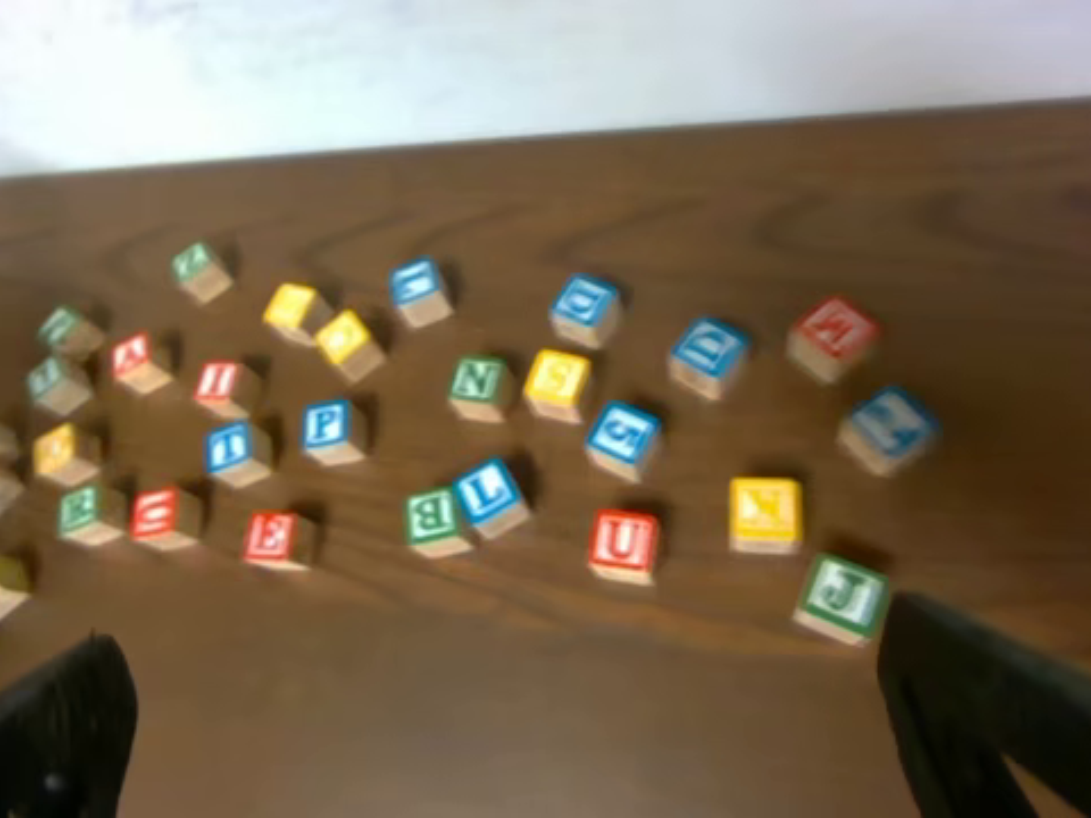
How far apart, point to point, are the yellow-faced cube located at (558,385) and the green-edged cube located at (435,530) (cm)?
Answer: Roughly 10.7 cm
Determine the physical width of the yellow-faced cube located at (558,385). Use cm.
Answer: Roughly 3.3 cm
